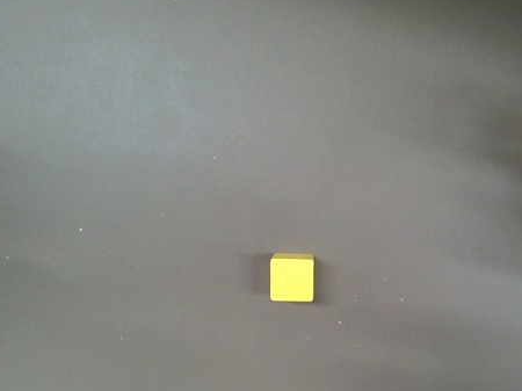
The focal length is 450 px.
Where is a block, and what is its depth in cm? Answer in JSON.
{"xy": [291, 269], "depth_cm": 50.8}
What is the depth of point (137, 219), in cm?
55.2
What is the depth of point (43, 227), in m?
0.56
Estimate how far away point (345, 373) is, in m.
0.57
